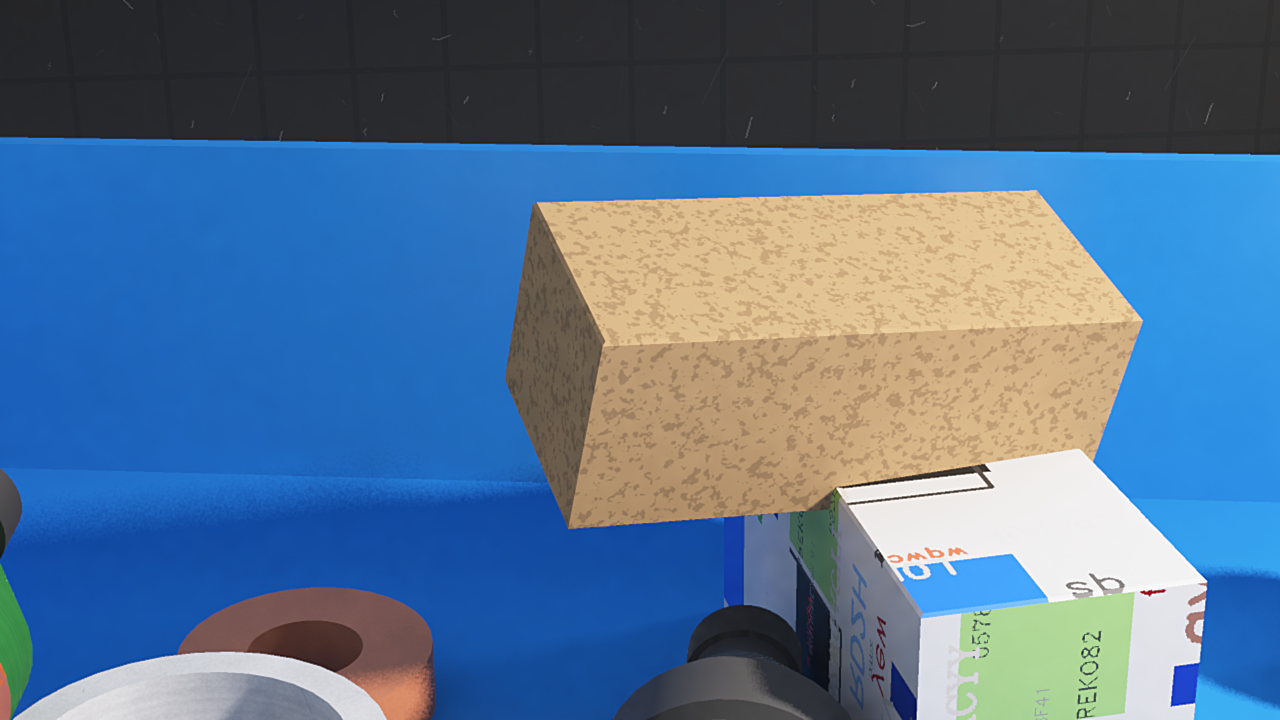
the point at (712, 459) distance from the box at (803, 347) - 3.6 cm.
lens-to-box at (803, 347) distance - 51.4 cm.
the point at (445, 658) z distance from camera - 64.8 cm.
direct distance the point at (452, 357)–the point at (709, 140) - 41.7 cm.
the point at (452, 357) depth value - 73.8 cm.
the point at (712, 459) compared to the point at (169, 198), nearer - The point at (712, 459).
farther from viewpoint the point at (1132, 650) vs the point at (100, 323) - The point at (100, 323).
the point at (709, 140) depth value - 112.9 cm.
